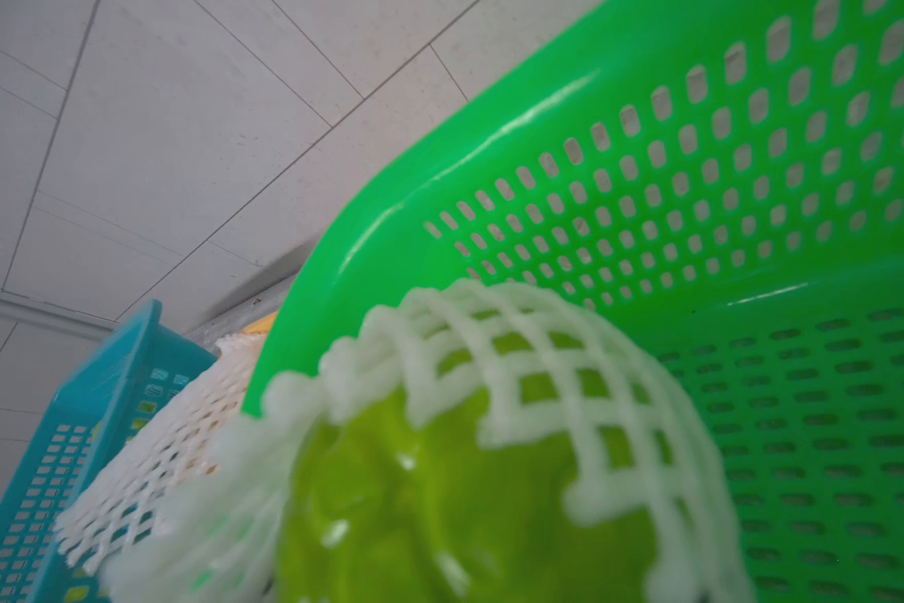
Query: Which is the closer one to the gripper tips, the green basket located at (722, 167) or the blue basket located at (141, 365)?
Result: green basket
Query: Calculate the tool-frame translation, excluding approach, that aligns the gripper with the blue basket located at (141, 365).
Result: left by 22.3 cm; down by 4.2 cm
